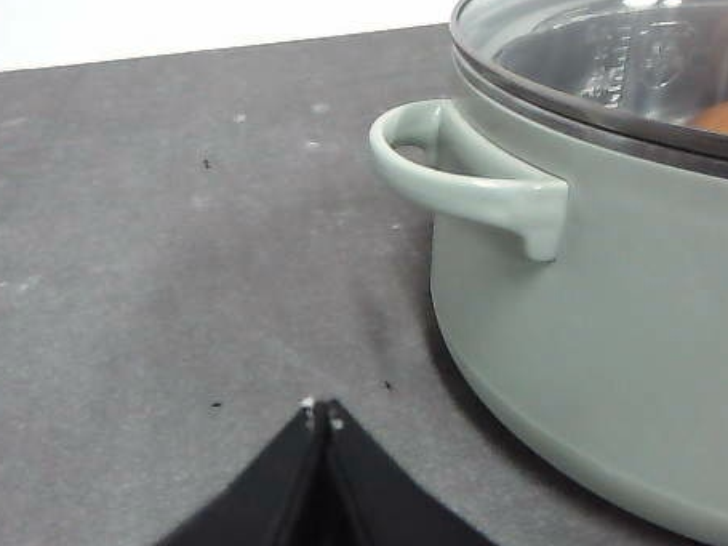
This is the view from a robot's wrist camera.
Input: What distance is there between the point at (x=53, y=469) and the point at (x=60, y=168) (metres)? Digits only.
Output: 0.293
Input: How far is the point at (x=671, y=329) from the point at (x=180, y=450) (metres)? Digits only.
Output: 0.185
Input: Distance of the point at (x=2, y=229) from the lens (metres)? Digits only.
Output: 0.436
Input: Given the point at (x=60, y=168) and the point at (x=53, y=469), return the one closer to the camera.
Output: point at (x=53, y=469)
Input: In the actual world, the point at (x=18, y=540) is how far from the point at (x=426, y=157) (metres)? Digits only.
Output: 0.197
Input: Quick sanity check: the point at (x=426, y=157) more than 0.5 meters out from the camera? Write 1 for yes and 0 for no.
Output: 0
